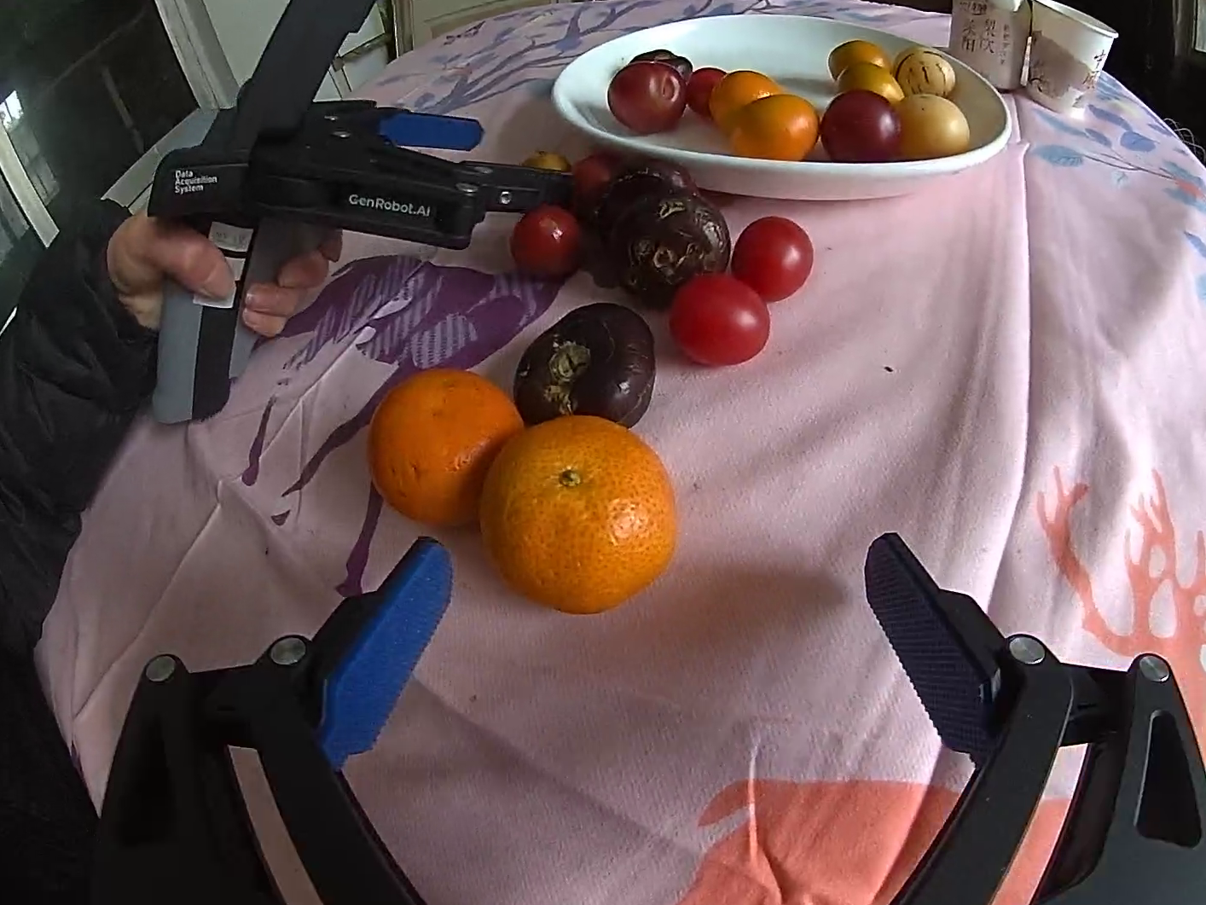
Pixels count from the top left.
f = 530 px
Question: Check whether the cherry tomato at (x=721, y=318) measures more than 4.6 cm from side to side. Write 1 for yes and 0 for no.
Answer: 0

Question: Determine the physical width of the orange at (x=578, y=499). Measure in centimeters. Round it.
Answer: 4 cm

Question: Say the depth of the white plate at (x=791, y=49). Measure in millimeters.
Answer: 317 mm

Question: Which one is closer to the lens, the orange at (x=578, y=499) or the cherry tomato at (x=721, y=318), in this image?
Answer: The orange

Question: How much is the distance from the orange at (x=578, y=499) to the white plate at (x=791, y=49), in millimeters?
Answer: 364 mm

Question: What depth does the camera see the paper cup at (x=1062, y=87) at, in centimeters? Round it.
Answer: 25 cm

